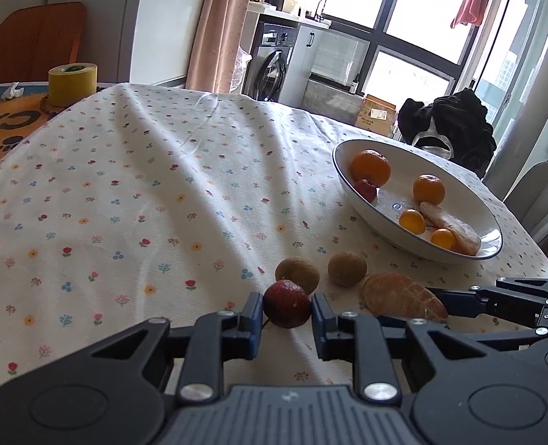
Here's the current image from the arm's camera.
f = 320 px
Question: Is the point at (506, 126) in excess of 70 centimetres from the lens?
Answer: yes

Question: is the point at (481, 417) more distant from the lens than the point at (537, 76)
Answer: no

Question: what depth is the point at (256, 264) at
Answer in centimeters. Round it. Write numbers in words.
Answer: twenty-two centimetres

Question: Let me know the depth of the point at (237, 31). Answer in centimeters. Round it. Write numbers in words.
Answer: one hundred thirteen centimetres

